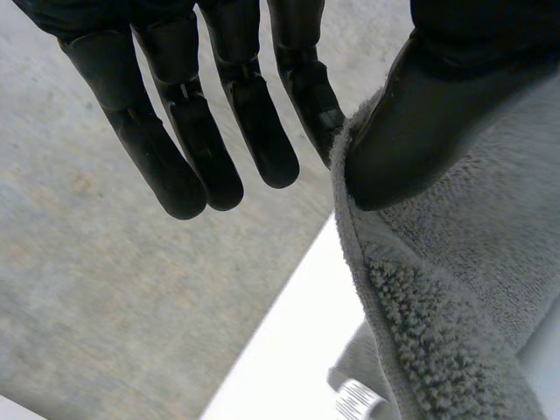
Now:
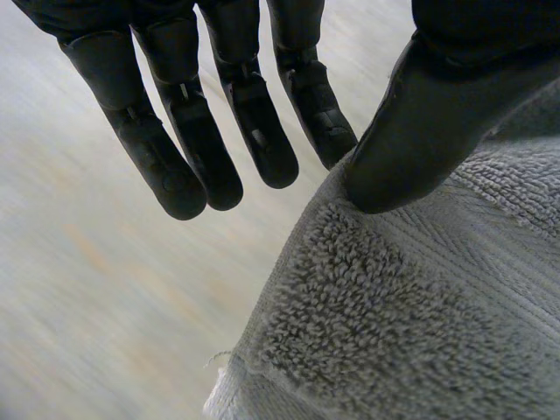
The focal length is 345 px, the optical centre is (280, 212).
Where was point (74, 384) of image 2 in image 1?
out of view
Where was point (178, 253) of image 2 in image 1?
[19, 145]
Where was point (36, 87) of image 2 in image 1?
out of view
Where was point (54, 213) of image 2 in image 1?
out of view
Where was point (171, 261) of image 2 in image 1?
[12, 153]
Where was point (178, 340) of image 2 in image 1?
[34, 223]
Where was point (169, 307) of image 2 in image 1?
[19, 195]
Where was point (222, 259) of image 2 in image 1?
[68, 149]
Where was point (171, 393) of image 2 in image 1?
[37, 266]
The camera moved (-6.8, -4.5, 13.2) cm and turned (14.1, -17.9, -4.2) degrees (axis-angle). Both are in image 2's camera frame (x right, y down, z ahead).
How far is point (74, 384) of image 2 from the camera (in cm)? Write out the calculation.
In image 1: out of view, so can't triangulate
Estimated depth ~ 47.3 cm
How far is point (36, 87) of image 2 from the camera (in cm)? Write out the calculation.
In image 1: out of view, so can't triangulate
Estimated depth ~ 62.5 cm
